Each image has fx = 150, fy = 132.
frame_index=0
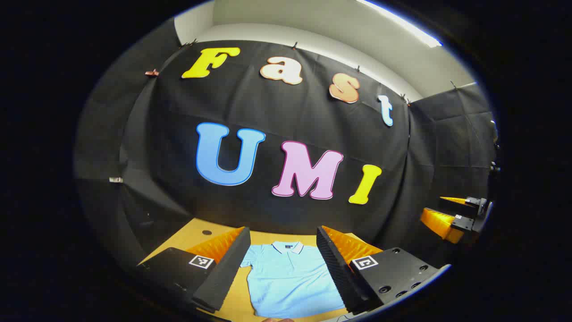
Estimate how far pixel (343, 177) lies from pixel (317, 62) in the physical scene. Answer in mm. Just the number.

900

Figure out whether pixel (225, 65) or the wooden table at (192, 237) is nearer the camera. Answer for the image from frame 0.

wooden table at (192, 237)

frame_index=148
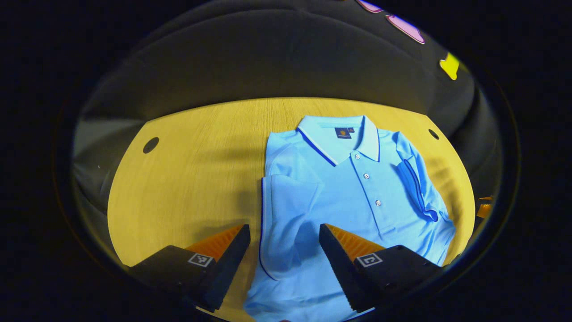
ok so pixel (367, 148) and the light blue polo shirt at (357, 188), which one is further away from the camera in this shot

pixel (367, 148)

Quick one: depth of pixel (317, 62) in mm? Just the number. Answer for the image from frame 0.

749

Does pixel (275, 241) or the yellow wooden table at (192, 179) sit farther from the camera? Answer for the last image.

yellow wooden table at (192, 179)

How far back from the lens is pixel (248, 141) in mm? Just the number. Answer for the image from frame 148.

239

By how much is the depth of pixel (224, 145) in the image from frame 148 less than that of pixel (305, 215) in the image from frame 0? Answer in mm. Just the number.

545

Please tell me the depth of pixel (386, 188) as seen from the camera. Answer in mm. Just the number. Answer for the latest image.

176

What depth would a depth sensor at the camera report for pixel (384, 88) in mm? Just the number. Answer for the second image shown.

261

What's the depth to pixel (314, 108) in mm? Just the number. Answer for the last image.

304

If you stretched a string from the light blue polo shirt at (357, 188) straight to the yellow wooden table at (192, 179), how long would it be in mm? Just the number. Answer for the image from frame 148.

248

